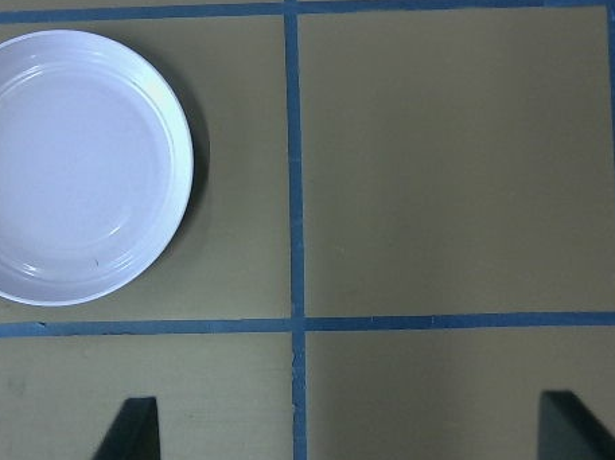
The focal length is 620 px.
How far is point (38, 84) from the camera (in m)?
0.467
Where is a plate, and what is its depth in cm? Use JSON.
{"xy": [57, 167], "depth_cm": 46.5}
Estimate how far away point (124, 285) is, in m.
0.437
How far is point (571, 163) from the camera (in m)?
0.457
